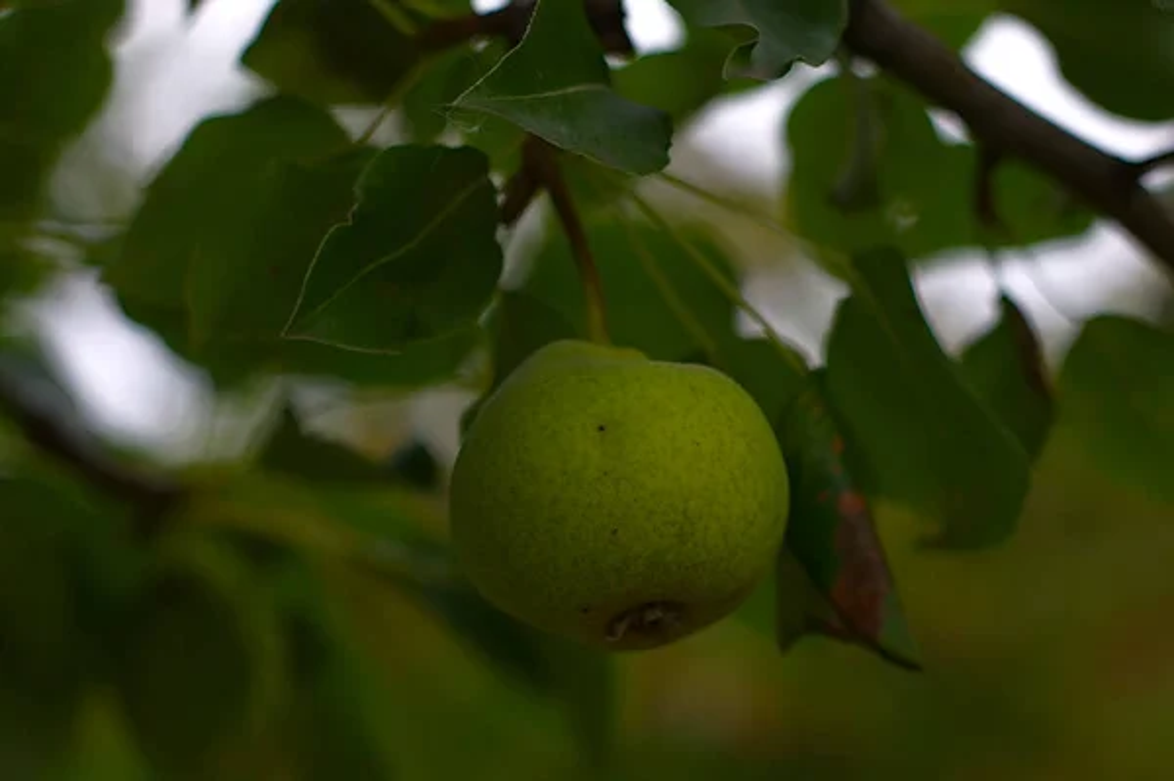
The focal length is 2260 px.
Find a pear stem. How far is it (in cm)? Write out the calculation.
Location: (572, 229)
Endpoints: (533, 136), (609, 343)
Span in pixels = √((609 - 533)² + (343 - 136)²) = 221 px
Actual span ≈ 3.9 cm
Depth = focal length × actual span / span in pixels = 2260 × 3.9 / 221 = 39.9 cm
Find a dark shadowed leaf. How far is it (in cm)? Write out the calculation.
Location: (903, 177)
Endpoints: (789, 141), (1086, 228)
Span in pixels = √((1086 - 789)² + (228 - 141)²) = 309 px
Actual span ≈ 6.9 cm
Depth = focal length × actual span / span in pixels = 2260 × 6.9 / 309 = 50.5 cm
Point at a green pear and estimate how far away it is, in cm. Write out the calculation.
Location: (619, 498)
Endpoints: (451, 486), (787, 505)
Span in pixels = √((787 - 451)² + (505 - 486)²) = 337 px
Actual span ≈ 5.3 cm
Depth = focal length × actual span / span in pixels = 2260 × 5.3 / 337 = 35.5 cm
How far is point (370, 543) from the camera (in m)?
0.57
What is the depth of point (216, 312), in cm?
39.0
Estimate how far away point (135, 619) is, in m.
0.53
